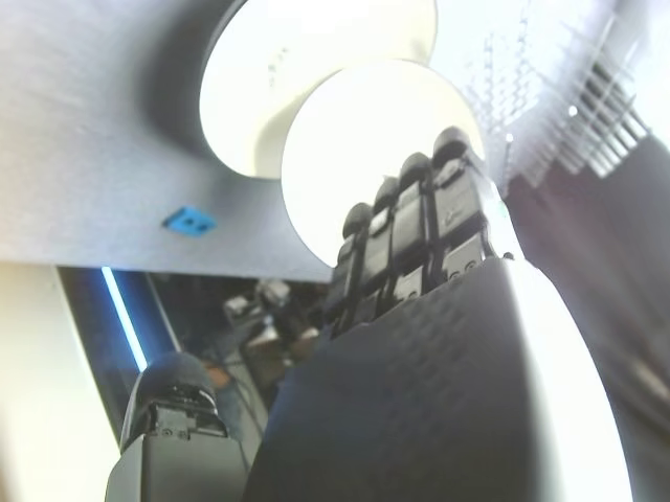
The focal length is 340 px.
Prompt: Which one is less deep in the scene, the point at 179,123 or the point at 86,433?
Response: the point at 179,123

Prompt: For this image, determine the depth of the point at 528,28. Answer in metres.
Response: 0.369 metres

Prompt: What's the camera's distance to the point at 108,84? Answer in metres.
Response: 0.194 metres

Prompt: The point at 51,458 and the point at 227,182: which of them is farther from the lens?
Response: the point at 51,458

